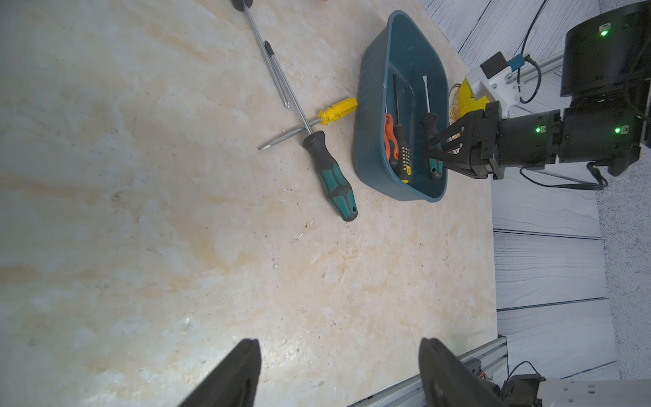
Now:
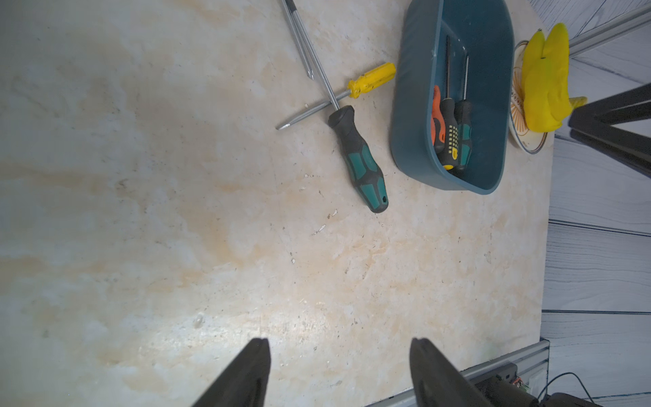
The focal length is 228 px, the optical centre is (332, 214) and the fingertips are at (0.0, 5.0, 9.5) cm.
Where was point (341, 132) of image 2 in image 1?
[314, 153]
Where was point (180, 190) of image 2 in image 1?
[171, 201]
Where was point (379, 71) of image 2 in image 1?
[343, 103]
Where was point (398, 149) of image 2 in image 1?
[360, 165]
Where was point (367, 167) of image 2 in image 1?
[338, 181]
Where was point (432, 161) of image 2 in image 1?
[390, 174]
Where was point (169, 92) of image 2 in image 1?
[162, 116]
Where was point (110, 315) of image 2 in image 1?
[99, 322]
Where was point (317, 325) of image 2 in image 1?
[299, 327]
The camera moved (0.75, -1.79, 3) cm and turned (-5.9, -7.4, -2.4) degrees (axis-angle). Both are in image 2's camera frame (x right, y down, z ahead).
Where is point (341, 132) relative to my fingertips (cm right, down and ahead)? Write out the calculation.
Match in image 1: (314, 153)
Lens distortion: small
With the camera's turn undone = (314, 153) rotated by (5.9, 7.4, 2.4) degrees = (347, 127)
Shift in x = 347 − 341 = 6 px, too small to triangulate
Depth by eye ≈ 22.8 cm
Right of the camera ≈ 0.9 cm
Down from the camera ≈ -7.7 cm
Offset = (right, down, depth) − fingertips = (0.9, -7.7, 22.8) − (0.0, 5.0, 9.5) = (0.9, -12.7, 13.3) cm
Between the fingers? no
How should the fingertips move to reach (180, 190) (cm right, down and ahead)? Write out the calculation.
Match in image 1: (171, 201)
Lens distortion: small
With the camera's turn undone = (171, 201) rotated by (5.9, 7.4, 2.4) degrees = (211, 173)
Shift in x = 211 − 180 = 31 px
Pixels from centre = 211 − 332 = -121 px
Depth = (focal length × move right − pixels from centre × move ahead) / shift = (228 × 0.75 − (-121) × 3) / 31 = (171 − (-363)) / 31 = 534 / 31 = 17.2 cm
Right of the camera = (x − centre x) × depth / focal length = (180 − 332) × 17.2 / 228 = -11.5 cm
Down from the camera = (y − centre y) × depth / focal length = (190 − 214) × 17.2 / 228 = -1.8 cm
Offset = (right, down, depth) − fingertips = (-11.5, -1.8, 17.2) − (0.0, 5.0, 9.5) = (-11.5, -6.8, 7.7) cm
Between the fingers? no
